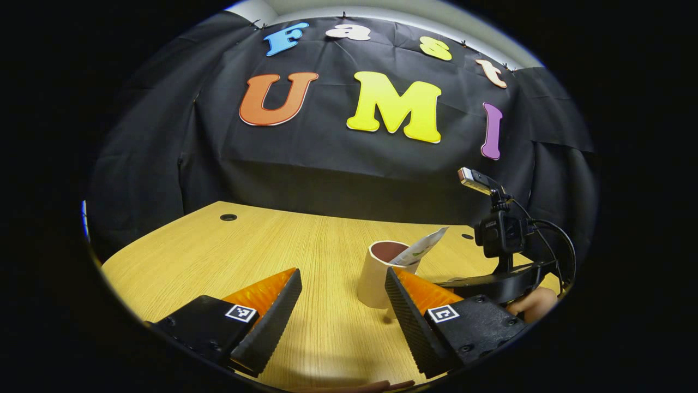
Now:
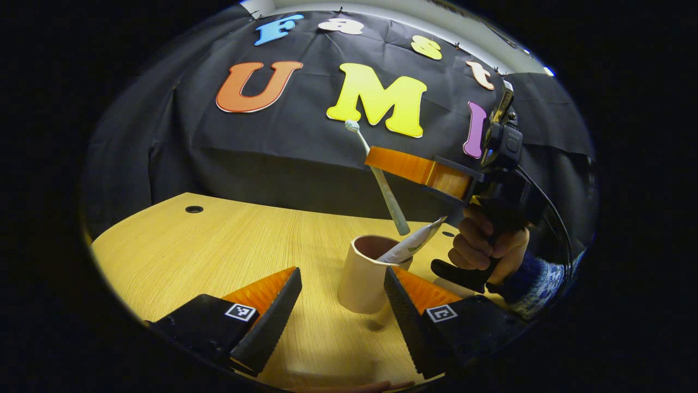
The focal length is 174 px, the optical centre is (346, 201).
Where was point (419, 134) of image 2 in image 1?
[436, 139]
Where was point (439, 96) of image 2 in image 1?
[454, 99]
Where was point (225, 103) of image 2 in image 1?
[248, 116]
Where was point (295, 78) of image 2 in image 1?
[313, 89]
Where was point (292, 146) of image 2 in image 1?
[316, 157]
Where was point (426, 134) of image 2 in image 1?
[443, 138]
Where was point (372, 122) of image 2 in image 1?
[390, 130]
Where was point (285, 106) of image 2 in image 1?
[306, 117]
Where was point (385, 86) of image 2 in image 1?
[400, 93]
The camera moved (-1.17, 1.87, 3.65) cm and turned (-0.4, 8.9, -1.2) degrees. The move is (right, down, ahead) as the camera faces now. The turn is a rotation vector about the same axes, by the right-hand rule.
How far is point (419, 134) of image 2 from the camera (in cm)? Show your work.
Same point in image 1: (436, 139)
Lens distortion: too large to triangulate
Depth ~ 54.5 cm
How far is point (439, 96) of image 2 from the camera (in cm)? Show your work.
Same point in image 1: (454, 99)
Lens distortion: too large to triangulate
Depth ~ 52.9 cm
